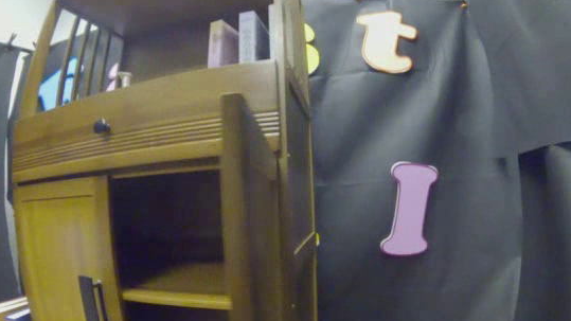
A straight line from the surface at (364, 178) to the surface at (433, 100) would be 37.5 cm long.
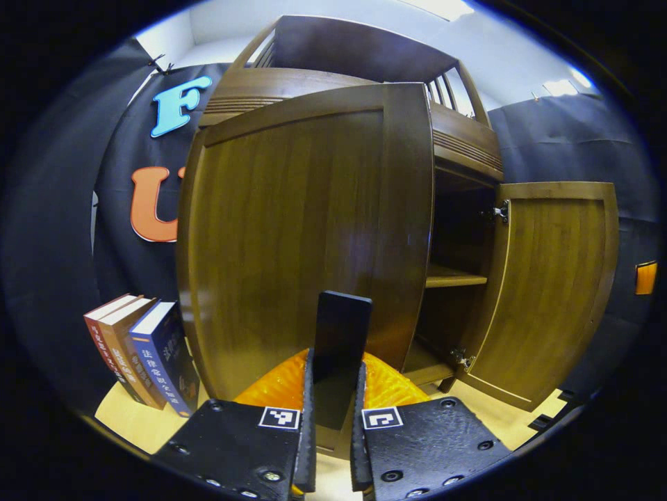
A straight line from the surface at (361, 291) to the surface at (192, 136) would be 82.6 cm long.
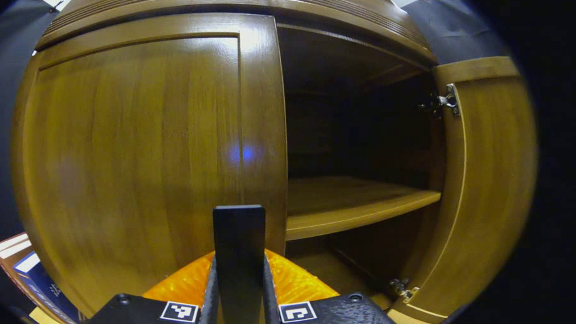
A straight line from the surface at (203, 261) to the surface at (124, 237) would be 6.5 cm long.
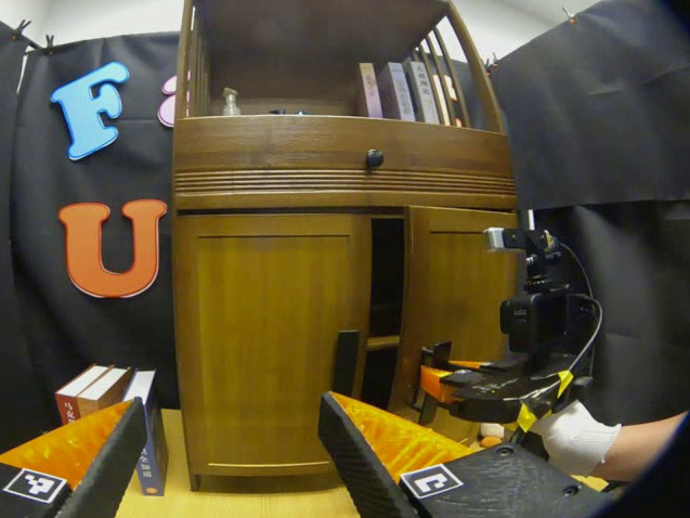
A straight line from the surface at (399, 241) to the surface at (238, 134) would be 27.6 cm long.
